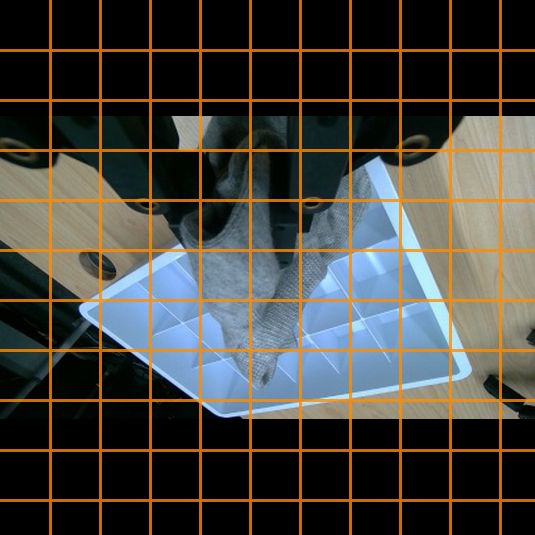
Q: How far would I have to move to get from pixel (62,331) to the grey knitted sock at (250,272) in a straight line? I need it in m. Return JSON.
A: {"result_m": 2.091}
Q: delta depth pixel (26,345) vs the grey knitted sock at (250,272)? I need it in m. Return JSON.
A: {"result_m": 1.193}
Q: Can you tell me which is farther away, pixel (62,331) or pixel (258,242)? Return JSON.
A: {"result": "pixel (62,331)"}
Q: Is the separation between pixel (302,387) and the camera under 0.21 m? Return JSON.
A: {"result": false}
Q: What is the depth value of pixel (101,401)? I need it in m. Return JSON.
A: {"result_m": 1.277}
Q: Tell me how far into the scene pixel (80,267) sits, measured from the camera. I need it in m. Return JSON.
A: {"result_m": 0.360}
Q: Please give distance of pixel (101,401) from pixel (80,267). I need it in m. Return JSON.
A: {"result_m": 1.230}
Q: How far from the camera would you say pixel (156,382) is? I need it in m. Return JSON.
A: {"result_m": 1.710}
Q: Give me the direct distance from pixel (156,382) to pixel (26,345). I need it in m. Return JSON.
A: {"result_m": 0.716}
